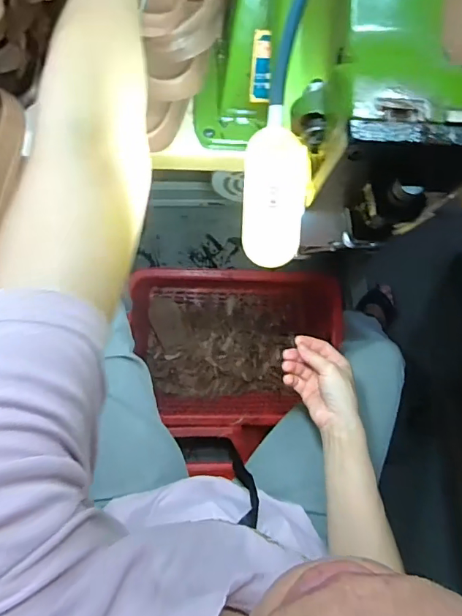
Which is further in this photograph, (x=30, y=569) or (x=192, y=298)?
(x=192, y=298)

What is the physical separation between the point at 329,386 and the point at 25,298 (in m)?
0.408

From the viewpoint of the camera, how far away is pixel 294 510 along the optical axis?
57.8 cm

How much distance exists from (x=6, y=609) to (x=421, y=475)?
4.187 ft

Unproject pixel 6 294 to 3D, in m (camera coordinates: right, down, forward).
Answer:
(-0.110, -0.007, 0.224)

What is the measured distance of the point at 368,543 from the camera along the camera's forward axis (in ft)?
1.619

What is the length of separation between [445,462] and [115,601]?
116.1 cm

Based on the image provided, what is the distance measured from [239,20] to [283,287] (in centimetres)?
76.0

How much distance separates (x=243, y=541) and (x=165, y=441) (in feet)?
1.089

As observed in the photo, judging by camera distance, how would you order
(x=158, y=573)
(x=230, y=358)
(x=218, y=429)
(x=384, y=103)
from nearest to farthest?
1. (x=384, y=103)
2. (x=158, y=573)
3. (x=218, y=429)
4. (x=230, y=358)

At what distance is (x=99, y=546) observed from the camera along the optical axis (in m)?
0.218

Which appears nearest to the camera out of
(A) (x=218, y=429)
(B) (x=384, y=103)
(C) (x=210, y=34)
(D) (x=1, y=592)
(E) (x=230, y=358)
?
(D) (x=1, y=592)

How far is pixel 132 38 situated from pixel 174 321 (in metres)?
0.828

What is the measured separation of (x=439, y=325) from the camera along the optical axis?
1269mm

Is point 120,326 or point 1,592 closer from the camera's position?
point 1,592

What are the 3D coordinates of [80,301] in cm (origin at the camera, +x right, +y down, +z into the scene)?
(-8.0, -0.4, 24.1)

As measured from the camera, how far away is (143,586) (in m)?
0.229

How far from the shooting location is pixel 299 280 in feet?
3.798

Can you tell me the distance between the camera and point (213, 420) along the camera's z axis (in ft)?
3.424

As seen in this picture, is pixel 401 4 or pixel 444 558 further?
pixel 444 558

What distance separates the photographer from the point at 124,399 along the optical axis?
604 mm

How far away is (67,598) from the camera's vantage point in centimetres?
18.9

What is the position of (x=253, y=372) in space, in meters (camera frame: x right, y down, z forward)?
(0.057, 0.164, 1.168)
